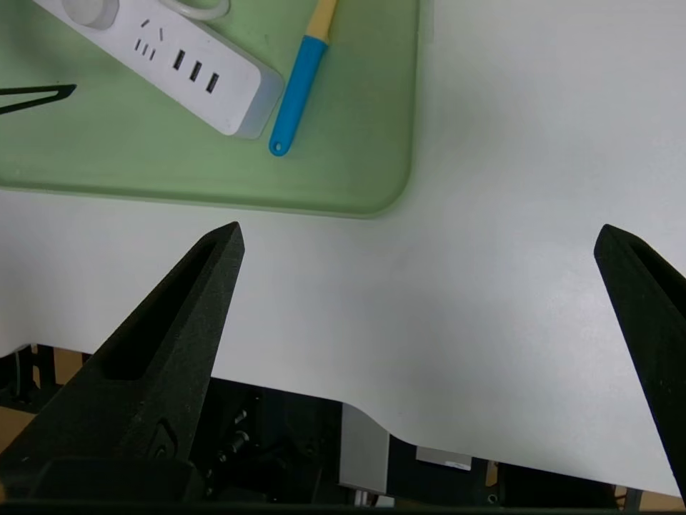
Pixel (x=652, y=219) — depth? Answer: Roughly 260 mm.
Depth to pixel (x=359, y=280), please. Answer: It's roughly 329 mm from the lens.
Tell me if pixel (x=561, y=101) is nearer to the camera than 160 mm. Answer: no
